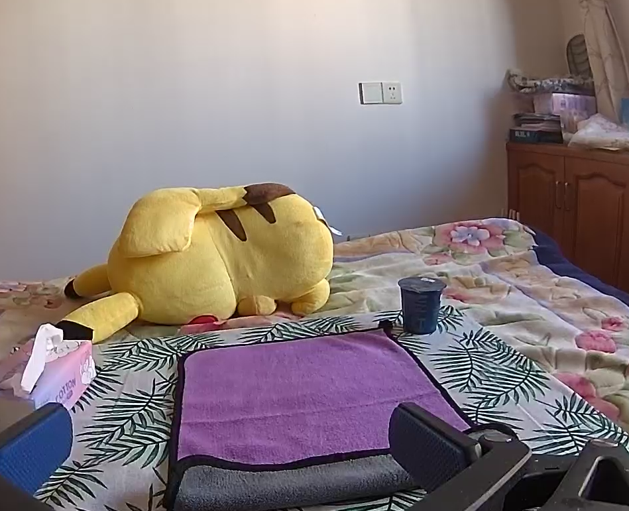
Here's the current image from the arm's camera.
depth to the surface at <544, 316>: 30 in
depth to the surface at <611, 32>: 62 in
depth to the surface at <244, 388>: 21 in
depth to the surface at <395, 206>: 78 in
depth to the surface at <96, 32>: 62 in
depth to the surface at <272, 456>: 16 in
